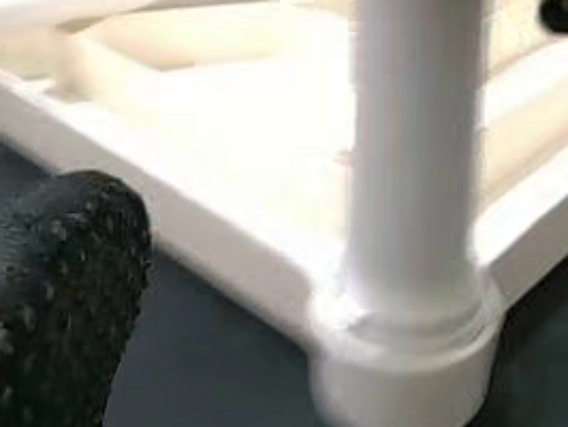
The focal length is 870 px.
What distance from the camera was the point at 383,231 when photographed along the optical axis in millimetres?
220

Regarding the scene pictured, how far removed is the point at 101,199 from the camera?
0.295ft

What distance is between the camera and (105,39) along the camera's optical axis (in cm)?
44.5

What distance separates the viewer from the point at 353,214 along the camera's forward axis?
0.226 metres

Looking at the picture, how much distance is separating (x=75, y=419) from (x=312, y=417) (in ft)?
0.616

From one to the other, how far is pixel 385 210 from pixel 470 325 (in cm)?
4.3

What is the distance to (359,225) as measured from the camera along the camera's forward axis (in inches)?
8.83

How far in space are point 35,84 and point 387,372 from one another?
0.231 m

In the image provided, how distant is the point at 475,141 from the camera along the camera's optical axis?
0.208m

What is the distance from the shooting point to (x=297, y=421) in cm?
26.2

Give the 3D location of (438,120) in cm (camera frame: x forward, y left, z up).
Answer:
(19.5, -3.5, 2.1)

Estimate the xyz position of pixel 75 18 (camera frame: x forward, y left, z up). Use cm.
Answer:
(42.6, 10.1, 9.6)

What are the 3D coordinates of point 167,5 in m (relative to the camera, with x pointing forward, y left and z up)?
(0.446, 0.060, 0.108)

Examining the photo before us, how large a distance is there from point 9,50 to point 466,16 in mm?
307

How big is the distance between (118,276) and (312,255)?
0.179m

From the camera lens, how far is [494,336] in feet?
0.783

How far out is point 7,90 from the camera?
14.94 inches
